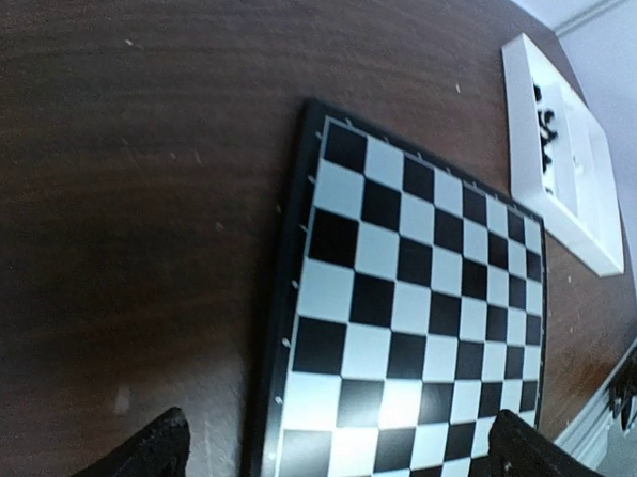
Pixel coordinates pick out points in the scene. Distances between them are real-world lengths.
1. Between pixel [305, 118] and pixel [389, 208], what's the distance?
0.08 m.
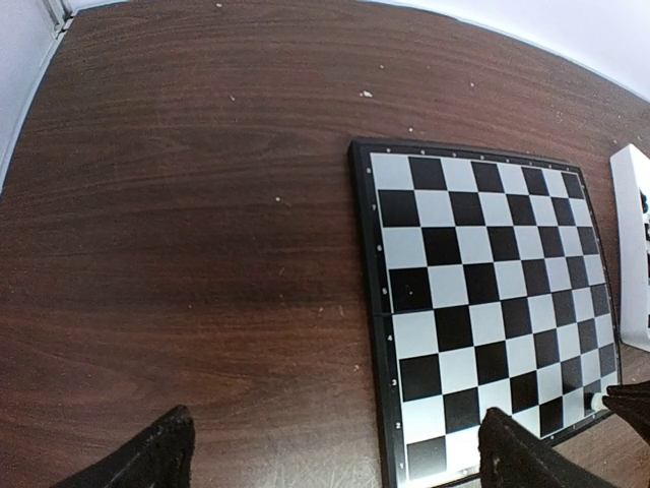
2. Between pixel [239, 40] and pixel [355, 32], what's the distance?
0.13 m.
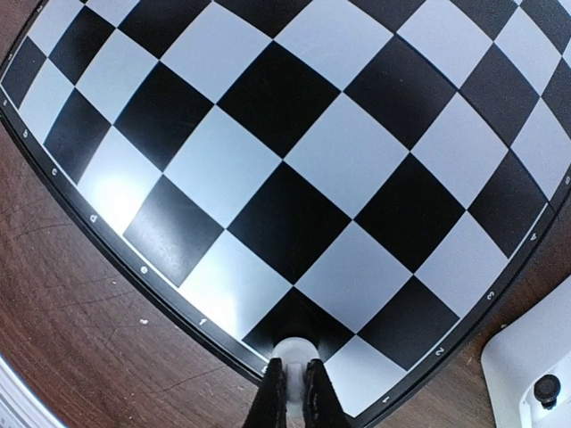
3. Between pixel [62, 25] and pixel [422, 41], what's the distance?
0.16 m.
